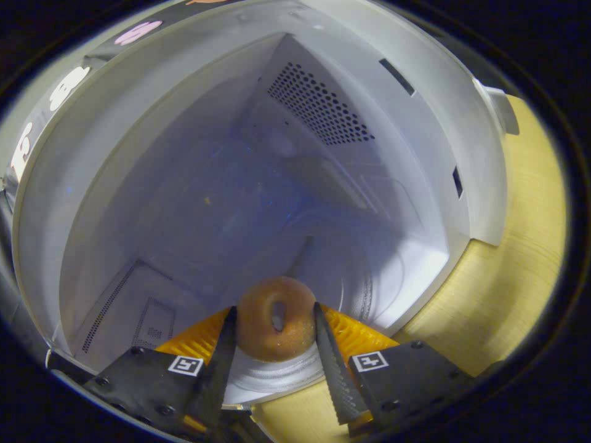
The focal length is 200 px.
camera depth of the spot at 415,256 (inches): 5.3
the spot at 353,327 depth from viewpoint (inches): 3.9
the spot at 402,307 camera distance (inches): 4.5
